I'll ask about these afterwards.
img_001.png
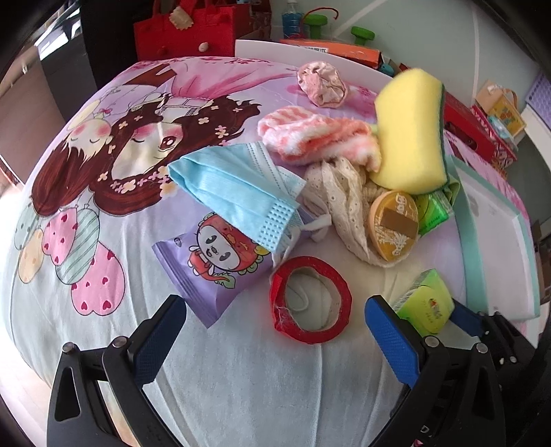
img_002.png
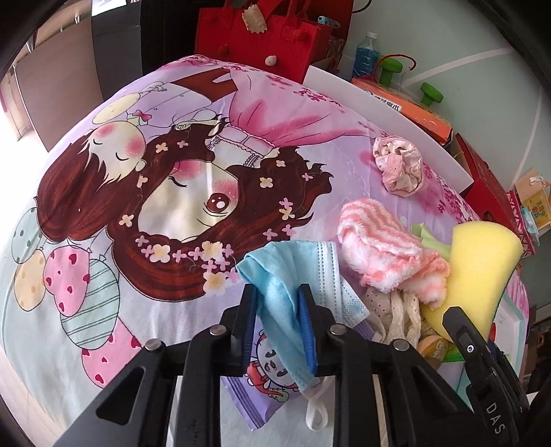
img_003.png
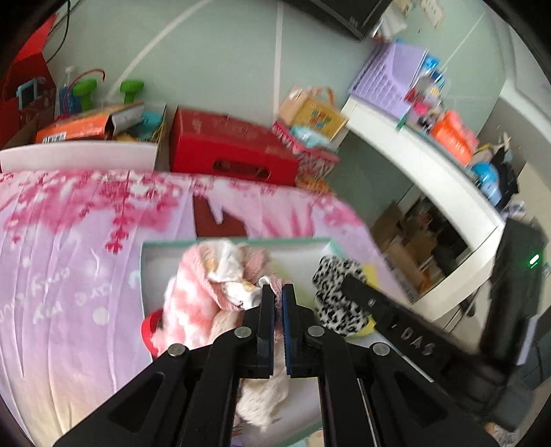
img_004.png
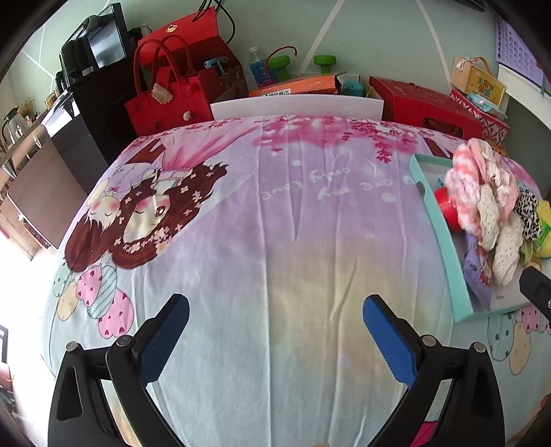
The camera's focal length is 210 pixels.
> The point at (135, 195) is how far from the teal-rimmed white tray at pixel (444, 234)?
424 mm
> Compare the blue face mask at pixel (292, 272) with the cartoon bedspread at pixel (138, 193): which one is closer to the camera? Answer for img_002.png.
the blue face mask
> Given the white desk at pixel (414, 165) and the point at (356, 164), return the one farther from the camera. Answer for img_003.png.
the point at (356, 164)
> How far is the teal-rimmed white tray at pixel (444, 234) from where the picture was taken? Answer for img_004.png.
167 mm
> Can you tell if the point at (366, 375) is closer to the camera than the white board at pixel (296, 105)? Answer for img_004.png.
yes
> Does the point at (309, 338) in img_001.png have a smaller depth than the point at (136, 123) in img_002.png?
yes
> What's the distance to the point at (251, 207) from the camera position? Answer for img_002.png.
171 mm
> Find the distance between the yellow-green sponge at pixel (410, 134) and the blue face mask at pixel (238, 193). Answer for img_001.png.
119 mm
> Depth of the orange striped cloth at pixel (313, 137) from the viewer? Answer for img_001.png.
138 mm
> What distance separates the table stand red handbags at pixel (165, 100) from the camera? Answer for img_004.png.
428 mm
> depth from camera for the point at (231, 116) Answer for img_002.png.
214 mm
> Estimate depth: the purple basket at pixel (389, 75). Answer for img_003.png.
485 mm
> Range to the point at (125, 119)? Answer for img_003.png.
296 mm
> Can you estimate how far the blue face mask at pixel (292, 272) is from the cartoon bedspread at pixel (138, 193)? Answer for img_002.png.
142 mm
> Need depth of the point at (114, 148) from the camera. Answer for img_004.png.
481 mm
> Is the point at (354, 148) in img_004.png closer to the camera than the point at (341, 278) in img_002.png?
no
